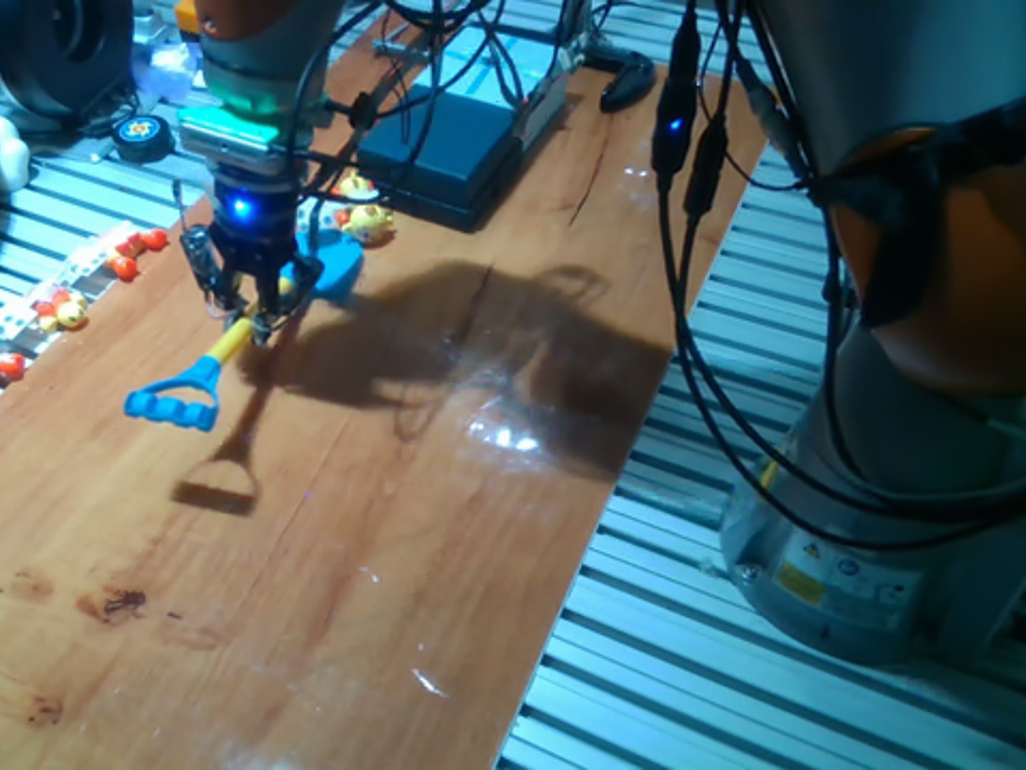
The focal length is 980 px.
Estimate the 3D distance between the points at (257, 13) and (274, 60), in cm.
3.9
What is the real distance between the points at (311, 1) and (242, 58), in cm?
6.9
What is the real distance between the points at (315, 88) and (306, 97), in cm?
1.0
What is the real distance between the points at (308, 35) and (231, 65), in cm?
6.4
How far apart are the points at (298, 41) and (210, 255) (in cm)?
25.1
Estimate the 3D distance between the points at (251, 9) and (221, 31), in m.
0.04
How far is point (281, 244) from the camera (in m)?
0.88
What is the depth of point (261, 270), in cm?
89.7
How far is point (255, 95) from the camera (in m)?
0.77
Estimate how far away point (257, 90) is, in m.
0.77
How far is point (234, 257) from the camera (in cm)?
89.5
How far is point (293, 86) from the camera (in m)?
0.78
